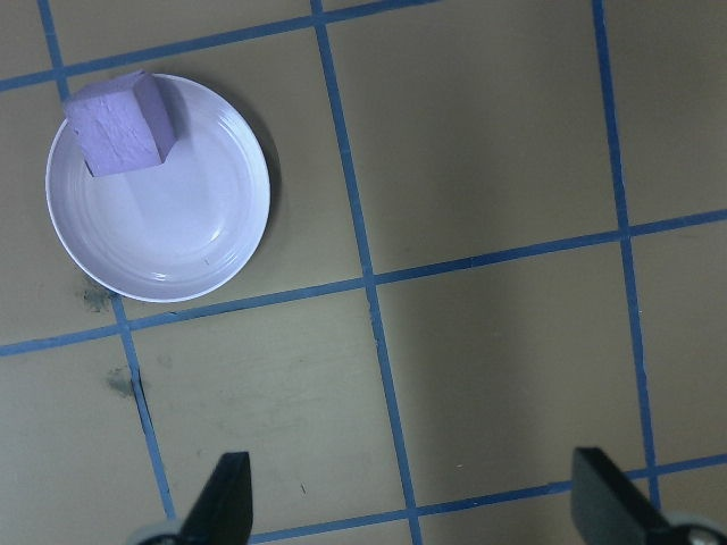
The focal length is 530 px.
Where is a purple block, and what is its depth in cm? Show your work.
Position in the image: (117, 116)
Endpoints: (77, 139), (166, 110)
Size in pixels = √((166 − 77)² + (139 − 110)²) = 94 px
True size ≈ 7.5 cm
Depth = focal length × true size ÷ size in pixels = 530 × 7.5 ÷ 94 = 42.3 cm
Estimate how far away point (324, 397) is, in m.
0.512
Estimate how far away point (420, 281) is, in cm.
49.5
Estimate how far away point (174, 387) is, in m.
0.512
